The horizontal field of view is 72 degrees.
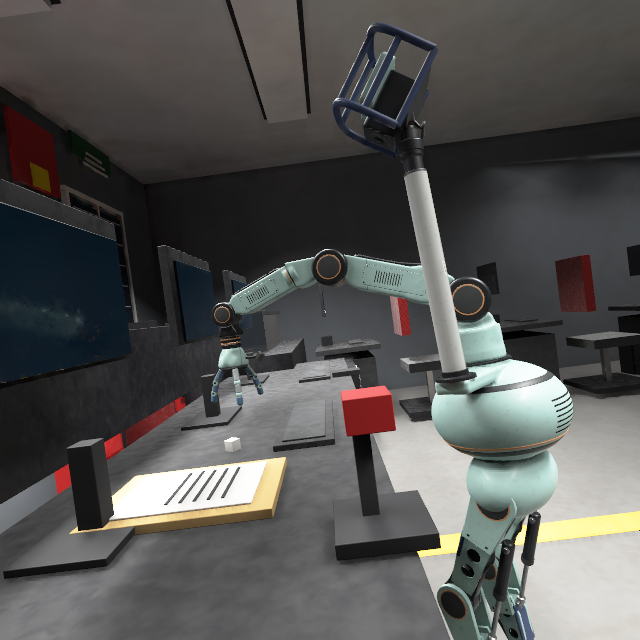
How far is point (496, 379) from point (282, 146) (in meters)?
4.88

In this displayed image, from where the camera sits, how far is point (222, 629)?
56.2cm

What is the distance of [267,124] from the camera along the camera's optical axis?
4.63 meters

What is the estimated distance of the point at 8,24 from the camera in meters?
2.74

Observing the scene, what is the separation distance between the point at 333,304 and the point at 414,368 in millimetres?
1970

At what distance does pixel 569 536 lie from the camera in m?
2.04

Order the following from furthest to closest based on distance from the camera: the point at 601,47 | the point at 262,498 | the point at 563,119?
the point at 563,119
the point at 601,47
the point at 262,498

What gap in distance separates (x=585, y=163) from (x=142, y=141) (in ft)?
18.26

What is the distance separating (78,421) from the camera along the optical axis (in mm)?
1279

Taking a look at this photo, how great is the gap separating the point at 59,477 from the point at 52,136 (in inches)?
115.19

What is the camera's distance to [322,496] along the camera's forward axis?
3.033 ft

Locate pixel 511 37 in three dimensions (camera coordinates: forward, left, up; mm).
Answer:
(3609, -1566, 2311)

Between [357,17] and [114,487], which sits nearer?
[114,487]

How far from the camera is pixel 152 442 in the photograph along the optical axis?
156.8cm

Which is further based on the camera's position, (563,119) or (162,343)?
(563,119)

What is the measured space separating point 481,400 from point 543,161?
6.00m

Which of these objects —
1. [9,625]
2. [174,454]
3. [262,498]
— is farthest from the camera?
[174,454]

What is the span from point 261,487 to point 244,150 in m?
4.97

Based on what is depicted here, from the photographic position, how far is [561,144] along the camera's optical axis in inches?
232.20

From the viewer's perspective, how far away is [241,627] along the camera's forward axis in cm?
56.1

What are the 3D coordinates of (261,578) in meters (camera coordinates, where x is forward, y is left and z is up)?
(0.661, 0.088, -0.387)

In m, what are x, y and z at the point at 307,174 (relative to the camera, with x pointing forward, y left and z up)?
(5.954, 0.169, 1.964)
